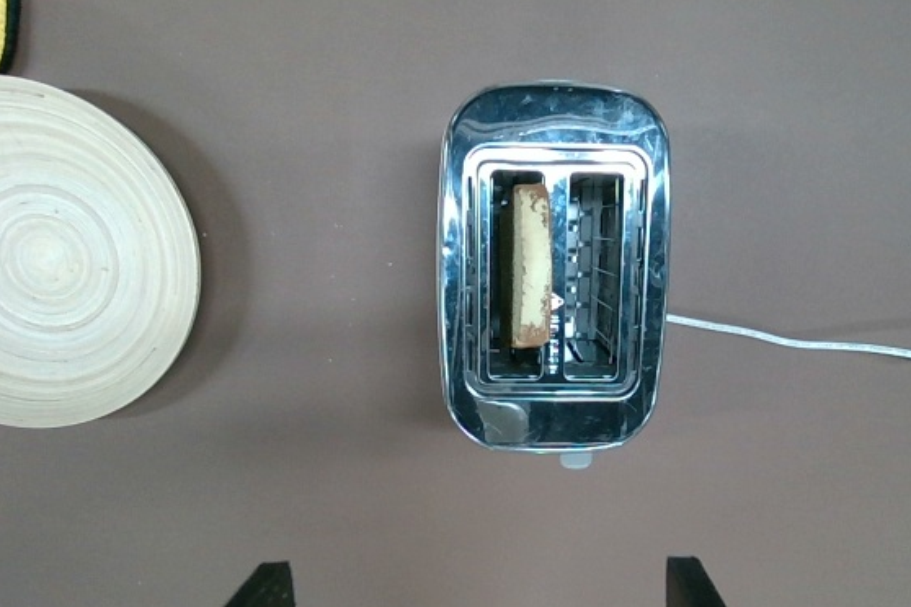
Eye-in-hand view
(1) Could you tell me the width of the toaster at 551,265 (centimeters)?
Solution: 15 centimeters
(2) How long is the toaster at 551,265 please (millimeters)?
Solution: 244 millimeters
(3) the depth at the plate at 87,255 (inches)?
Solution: 22 inches
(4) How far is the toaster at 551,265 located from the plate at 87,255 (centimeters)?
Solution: 45 centimeters
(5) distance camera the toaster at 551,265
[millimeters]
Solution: 388 millimeters
